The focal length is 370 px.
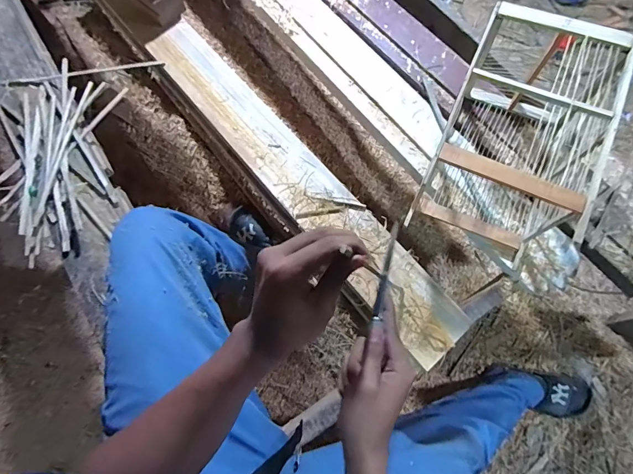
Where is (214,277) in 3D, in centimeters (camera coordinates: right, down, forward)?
(-18.1, 7.0, 67.7)

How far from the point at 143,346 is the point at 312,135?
715 millimetres

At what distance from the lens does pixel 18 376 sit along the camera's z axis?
3.703 feet

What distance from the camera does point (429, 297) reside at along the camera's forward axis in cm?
62.5

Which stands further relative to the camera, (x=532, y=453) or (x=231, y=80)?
(x=532, y=453)

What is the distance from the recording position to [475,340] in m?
1.125

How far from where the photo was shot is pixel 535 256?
0.680m

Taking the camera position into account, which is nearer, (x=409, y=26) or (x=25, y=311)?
(x=409, y=26)

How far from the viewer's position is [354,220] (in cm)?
67.4

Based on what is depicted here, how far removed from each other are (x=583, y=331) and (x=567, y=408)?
236 mm

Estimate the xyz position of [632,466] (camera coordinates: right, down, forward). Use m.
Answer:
(0.875, 0.633, 1.020)

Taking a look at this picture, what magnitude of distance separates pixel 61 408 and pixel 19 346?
0.297m

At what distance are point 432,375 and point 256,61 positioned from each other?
111.7 centimetres

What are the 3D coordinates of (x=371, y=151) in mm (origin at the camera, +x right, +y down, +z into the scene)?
(198, -308, 1303)

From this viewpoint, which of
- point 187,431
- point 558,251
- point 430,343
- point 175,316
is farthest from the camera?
point 558,251

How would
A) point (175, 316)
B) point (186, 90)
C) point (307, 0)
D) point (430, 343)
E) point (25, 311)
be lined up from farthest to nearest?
point (25, 311), point (307, 0), point (186, 90), point (430, 343), point (175, 316)

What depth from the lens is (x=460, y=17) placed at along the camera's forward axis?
60.67 inches

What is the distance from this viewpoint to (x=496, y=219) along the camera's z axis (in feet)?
2.321

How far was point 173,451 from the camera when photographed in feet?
1.142

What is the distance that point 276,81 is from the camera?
3.979 feet

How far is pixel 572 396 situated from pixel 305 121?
1094 millimetres

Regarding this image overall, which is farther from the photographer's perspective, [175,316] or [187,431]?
[175,316]

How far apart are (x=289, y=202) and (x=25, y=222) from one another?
0.472 m
